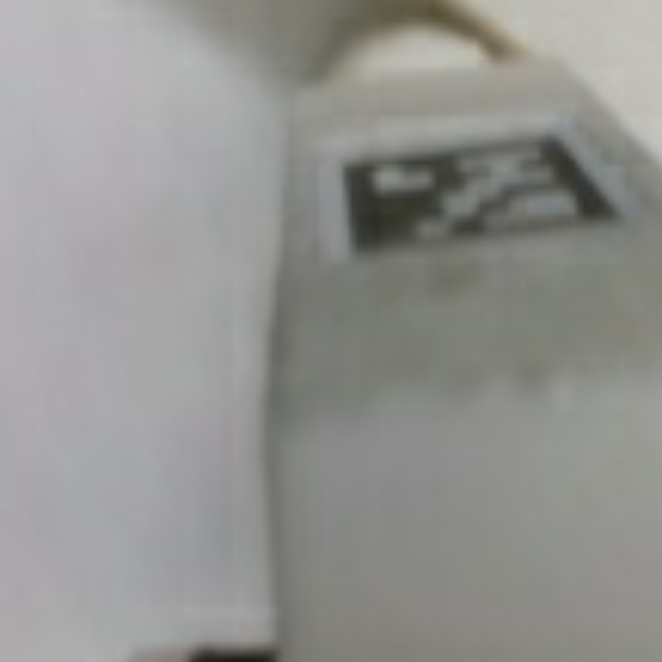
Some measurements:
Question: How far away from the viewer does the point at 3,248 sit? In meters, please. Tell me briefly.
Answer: Relative to the camera, the point at 3,248 sits at a depth of 0.139 m.

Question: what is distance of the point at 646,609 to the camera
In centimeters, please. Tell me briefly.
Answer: Relative to the camera, the point at 646,609 sits at a depth of 6.5 cm.

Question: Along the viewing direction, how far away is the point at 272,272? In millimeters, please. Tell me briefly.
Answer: From the viewpoint of this photo, the point at 272,272 is 143 mm away.

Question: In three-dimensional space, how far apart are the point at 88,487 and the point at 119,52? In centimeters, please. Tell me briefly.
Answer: Taking depth into account, the point at 88,487 and the point at 119,52 are 3.5 cm apart.

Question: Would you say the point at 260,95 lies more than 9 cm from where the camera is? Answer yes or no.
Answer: yes

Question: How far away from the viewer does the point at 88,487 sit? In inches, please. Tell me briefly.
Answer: From the lens, the point at 88,487 is about 5.7 in away.

